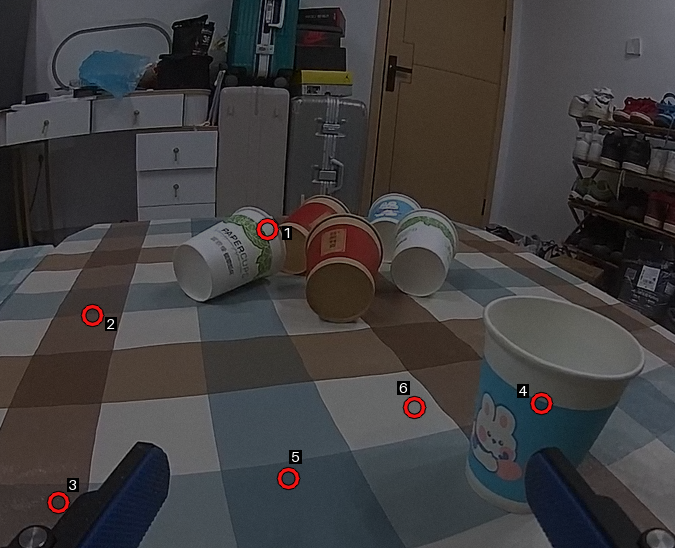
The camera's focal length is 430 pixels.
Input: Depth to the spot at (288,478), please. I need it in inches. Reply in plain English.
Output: The z-distance from the camera to the spot at (288,478) is 7.1in.
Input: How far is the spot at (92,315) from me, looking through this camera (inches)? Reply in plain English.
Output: The camera sees the spot at (92,315) at a depth of 12.5in.
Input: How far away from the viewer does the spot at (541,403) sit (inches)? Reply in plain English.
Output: The spot at (541,403) is at a depth of 5.4in.
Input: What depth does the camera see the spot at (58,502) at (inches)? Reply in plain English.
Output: The camera sees the spot at (58,502) at a depth of 5.6in.
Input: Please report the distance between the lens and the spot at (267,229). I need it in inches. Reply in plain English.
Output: As far as I can tell, the spot at (267,229) is 15.2in from the camera.
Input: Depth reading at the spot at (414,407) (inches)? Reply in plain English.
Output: The scene depth at the spot at (414,407) is 9.4in.
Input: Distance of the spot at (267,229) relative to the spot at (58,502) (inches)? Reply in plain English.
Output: The spot at (58,502) and the spot at (267,229) are 11.4in apart.
